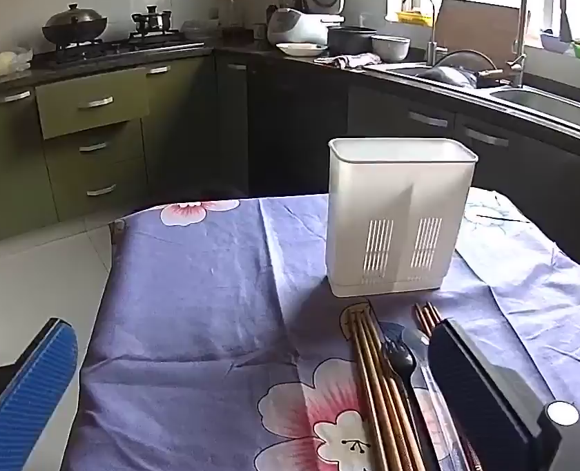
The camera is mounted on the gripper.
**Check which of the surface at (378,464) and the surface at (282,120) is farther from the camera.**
The surface at (282,120)

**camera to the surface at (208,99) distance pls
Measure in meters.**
1.95 meters

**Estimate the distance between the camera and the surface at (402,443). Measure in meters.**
0.30 meters

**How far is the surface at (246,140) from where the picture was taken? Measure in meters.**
1.90 meters

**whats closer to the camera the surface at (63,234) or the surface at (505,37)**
The surface at (505,37)

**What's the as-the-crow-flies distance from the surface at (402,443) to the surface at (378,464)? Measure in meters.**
0.03 meters

